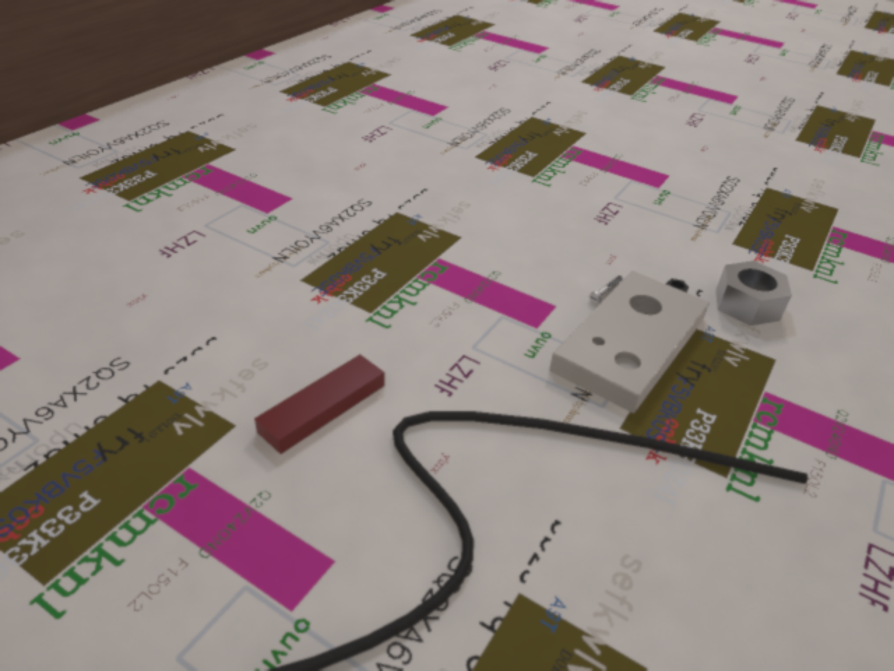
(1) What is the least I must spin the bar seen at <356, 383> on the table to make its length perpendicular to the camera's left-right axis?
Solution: 41 degrees.
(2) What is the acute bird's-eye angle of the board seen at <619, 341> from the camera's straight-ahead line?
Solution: 33 degrees.
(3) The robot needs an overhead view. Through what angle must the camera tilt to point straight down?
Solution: 50 degrees.
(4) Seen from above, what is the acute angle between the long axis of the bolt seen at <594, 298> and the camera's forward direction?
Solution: 39 degrees.
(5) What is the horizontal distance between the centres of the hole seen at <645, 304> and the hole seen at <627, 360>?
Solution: 0.056 metres.
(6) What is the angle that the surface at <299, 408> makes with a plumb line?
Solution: 90 degrees.
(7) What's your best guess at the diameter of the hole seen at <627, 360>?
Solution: 0.015 metres.
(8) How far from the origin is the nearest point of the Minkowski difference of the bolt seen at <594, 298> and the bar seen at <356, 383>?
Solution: 0.150 metres.
